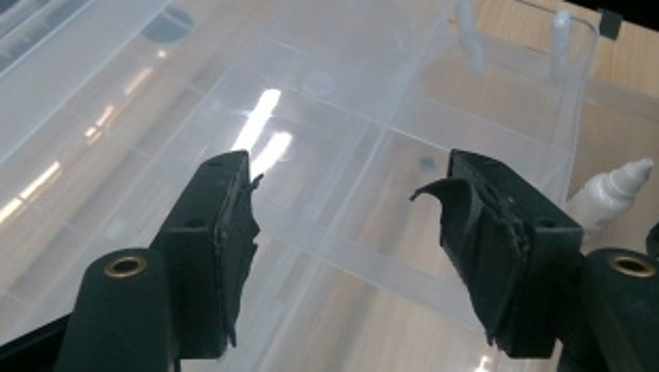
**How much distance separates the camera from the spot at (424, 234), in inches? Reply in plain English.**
In this image, the depth of the spot at (424, 234) is roughly 14 inches.

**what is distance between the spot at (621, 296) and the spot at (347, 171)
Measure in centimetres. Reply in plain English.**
The segment joining the spot at (621, 296) and the spot at (347, 171) has a length of 31 centimetres.

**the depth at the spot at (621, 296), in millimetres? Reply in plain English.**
The spot at (621, 296) lies at roughly 65 millimetres from the camera.

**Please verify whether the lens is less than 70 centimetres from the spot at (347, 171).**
yep

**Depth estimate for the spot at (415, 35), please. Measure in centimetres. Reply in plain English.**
Relative to the camera, the spot at (415, 35) sits at a depth of 47 centimetres.

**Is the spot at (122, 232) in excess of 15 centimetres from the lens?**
yep

